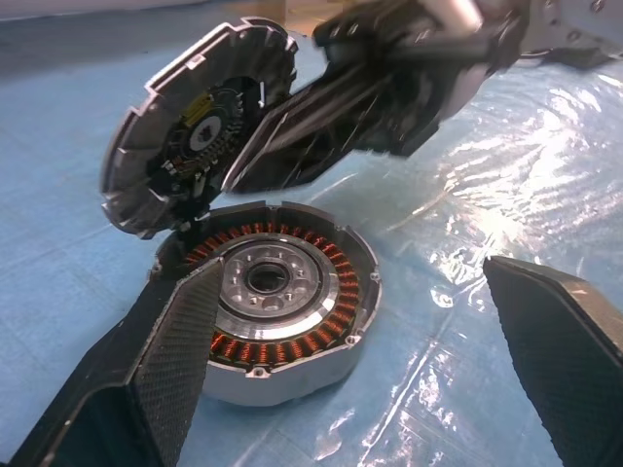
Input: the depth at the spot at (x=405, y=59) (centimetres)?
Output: 14.7
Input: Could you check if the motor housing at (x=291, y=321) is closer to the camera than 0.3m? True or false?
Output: True
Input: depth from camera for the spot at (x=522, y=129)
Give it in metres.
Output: 0.375
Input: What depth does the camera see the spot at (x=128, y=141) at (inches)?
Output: 4.2
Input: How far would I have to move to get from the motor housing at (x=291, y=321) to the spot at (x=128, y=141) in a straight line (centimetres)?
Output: 8.2
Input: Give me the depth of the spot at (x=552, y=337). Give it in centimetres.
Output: 7.4
